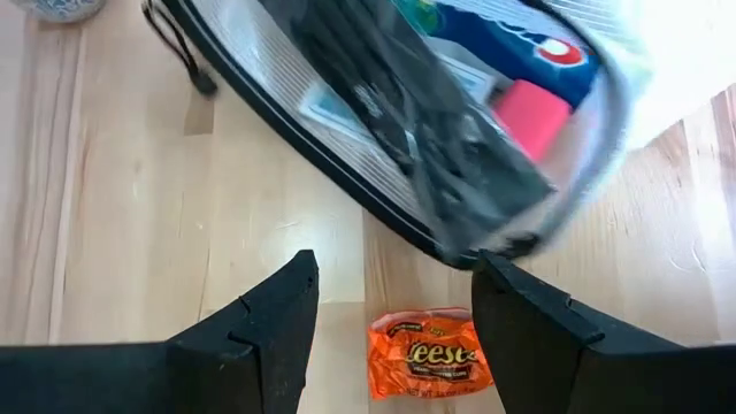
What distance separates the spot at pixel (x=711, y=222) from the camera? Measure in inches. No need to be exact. ~8 in
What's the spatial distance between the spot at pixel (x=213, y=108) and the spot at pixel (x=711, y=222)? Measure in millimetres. ~296 mm
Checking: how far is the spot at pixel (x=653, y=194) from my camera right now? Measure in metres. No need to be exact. ~0.21 m
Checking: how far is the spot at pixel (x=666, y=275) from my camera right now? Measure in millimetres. ~200 mm
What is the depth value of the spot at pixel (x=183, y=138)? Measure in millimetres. ~234 mm
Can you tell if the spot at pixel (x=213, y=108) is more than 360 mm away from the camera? No
